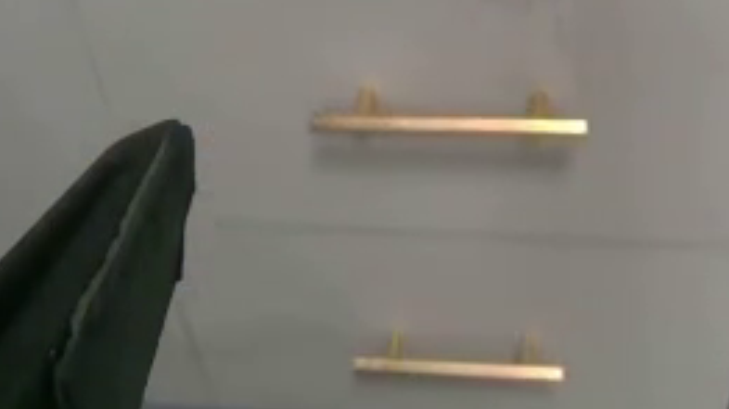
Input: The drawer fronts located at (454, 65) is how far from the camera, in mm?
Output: 486 millimeters
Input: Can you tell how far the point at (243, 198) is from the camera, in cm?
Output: 60.0 centimeters
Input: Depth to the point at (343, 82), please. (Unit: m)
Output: 0.509 meters
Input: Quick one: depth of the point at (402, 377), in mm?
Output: 744 millimeters
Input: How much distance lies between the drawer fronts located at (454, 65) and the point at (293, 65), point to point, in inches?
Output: 3.5 inches
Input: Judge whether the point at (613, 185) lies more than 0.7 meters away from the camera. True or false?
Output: false
